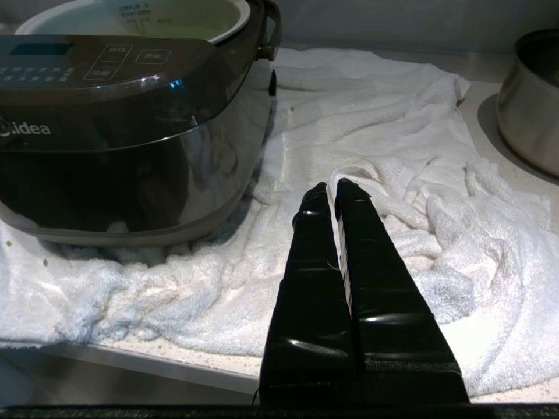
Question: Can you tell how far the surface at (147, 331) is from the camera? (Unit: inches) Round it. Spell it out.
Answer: Thirteen inches.

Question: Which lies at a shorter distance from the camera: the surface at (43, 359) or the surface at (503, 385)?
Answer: The surface at (503, 385).

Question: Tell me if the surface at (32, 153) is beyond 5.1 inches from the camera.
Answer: Yes.

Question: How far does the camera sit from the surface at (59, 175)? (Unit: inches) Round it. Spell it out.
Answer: Eleven inches.

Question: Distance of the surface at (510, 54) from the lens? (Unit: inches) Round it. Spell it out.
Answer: Twenty-five inches.

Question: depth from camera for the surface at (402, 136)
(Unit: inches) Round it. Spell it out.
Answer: Twenty inches.

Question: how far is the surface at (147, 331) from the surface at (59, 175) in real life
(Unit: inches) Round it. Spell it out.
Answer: Six inches.

